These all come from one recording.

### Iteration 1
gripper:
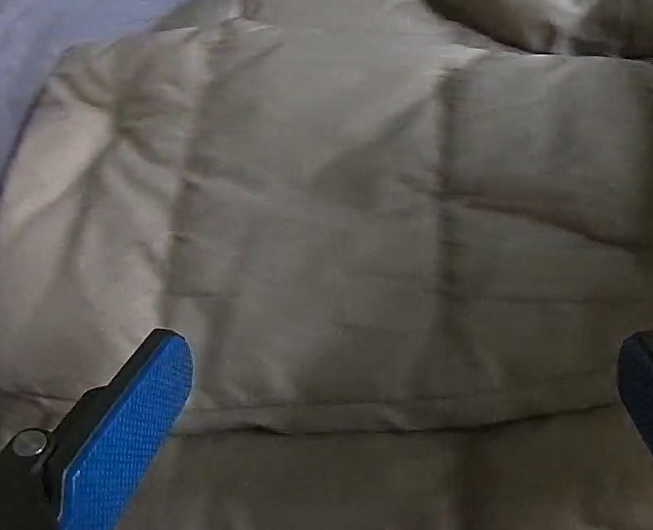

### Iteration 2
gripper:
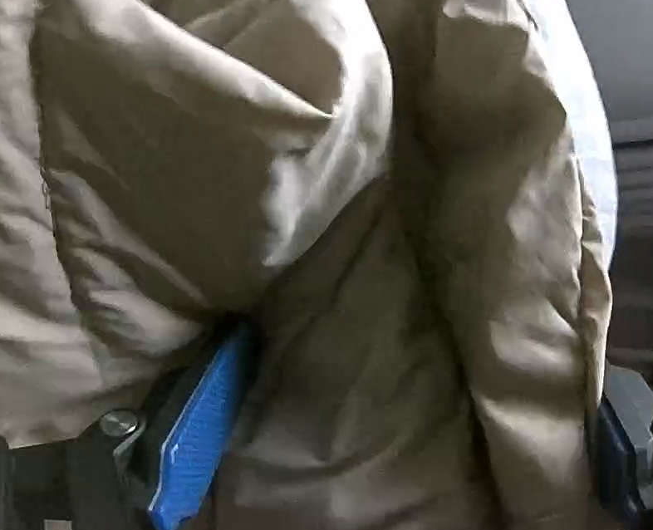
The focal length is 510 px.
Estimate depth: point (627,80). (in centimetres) Roughly 77.9 cm.
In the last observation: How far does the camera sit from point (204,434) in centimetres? The depth is 9.1 cm.
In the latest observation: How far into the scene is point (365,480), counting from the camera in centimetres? It's roughly 9.5 cm from the lens.
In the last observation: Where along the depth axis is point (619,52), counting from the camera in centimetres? It's about 76.0 cm away.
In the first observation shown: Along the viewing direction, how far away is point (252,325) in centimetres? About 16.3 cm.
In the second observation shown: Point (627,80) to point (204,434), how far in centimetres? I get 95.9 cm.
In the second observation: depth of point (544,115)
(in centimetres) Roughly 8.1 cm from the viewpoint.
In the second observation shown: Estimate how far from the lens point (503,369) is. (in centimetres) About 8.5 cm.
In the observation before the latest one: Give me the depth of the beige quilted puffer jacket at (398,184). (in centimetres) Somewhere near 17.7 cm.
